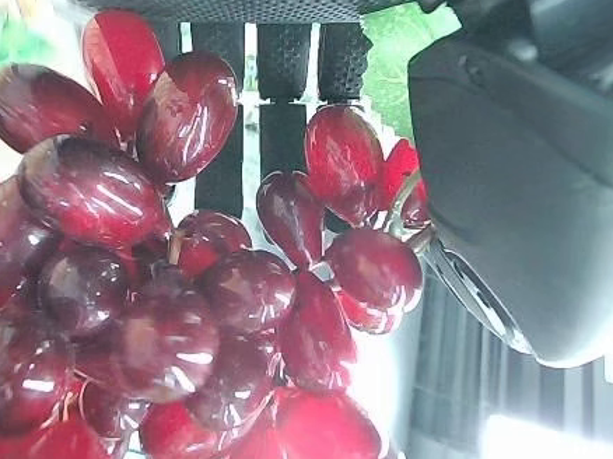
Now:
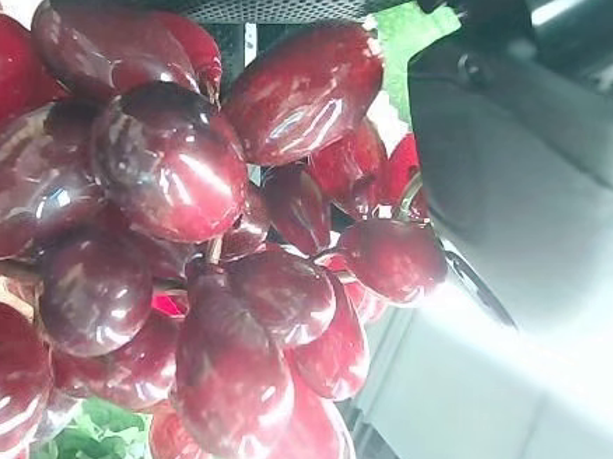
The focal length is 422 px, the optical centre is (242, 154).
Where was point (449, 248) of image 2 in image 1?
on the gripper
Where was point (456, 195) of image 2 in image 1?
on the gripper
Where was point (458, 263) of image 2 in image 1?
on the gripper
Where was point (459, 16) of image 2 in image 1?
on the gripper
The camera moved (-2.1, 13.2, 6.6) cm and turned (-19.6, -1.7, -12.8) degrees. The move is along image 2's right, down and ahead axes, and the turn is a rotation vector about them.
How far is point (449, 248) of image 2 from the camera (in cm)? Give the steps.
In image 1: it moves with the camera, so can't triangulate
Depth by eye ≈ 8.1 cm
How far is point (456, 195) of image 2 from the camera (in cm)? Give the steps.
In image 1: it moves with the camera, so can't triangulate
Depth by eye ≈ 7.0 cm
